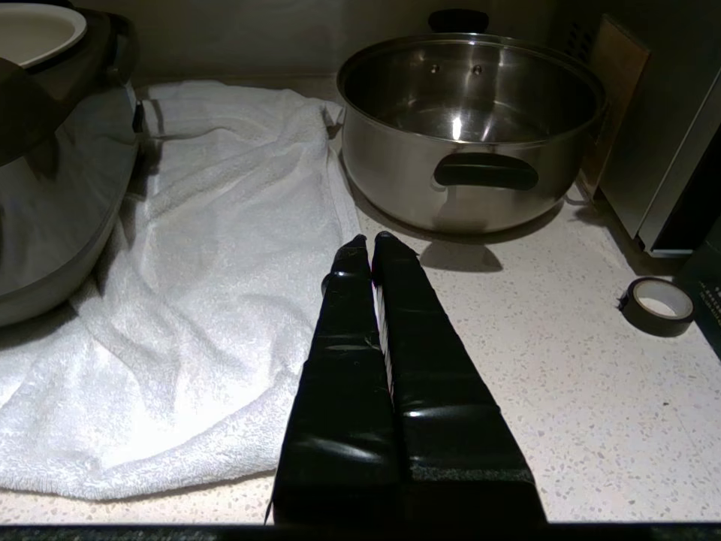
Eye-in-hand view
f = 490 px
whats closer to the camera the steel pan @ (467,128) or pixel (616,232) pixel (616,232)
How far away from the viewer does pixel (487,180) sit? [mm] 349mm
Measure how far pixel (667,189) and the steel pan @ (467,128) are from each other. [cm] 23.3cm
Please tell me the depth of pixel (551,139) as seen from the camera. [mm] 393mm
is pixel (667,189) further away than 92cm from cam nope
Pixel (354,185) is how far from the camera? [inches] 21.0in
